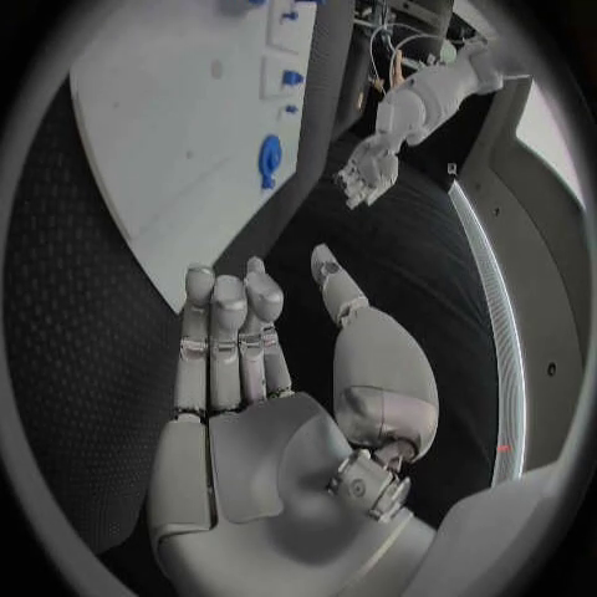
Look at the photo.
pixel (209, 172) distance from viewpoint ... 16.3 cm
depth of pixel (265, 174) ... 27.4 cm
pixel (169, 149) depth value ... 10.1 cm
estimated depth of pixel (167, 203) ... 12.6 cm
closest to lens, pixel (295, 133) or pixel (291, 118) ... pixel (291, 118)
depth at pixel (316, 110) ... 37.5 cm
